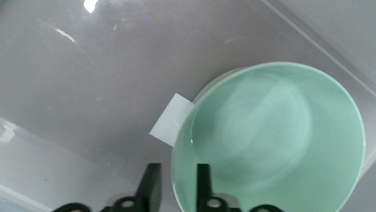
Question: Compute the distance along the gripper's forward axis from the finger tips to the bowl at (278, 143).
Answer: The bowl at (278, 143): 2.2 in.

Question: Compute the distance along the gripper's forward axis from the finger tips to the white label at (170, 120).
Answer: The white label at (170, 120): 1.7 in.

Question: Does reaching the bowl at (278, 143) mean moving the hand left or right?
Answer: The bowl at (278, 143)? right.

